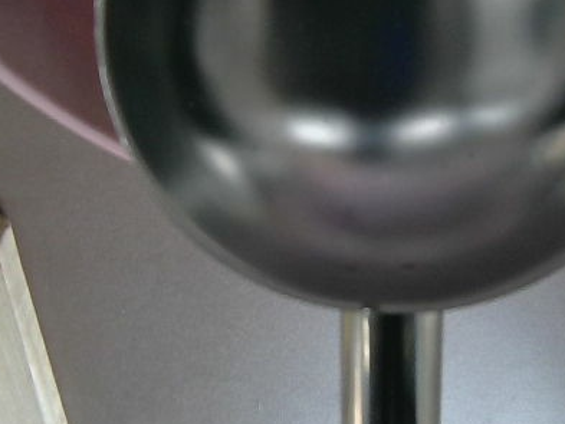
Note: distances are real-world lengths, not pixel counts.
Euclidean the spot at pixel column 348, row 303–the spot at pixel column 318, row 125 = 3.3 centimeters
3D dist the spot at pixel column 150, row 39 to the spot at pixel column 265, row 324 = 21.8 centimeters
the spot at pixel column 150, row 39 vs the spot at pixel column 265, row 324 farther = the spot at pixel column 265, row 324
d(the spot at pixel column 318, row 76, the spot at pixel column 502, row 140) = 2.8 centimeters
camera range gap the spot at pixel column 302, row 298 over the spot at pixel column 318, row 125 = 2.5 centimeters
depth of the spot at pixel column 502, row 140 = 9.3 centimeters
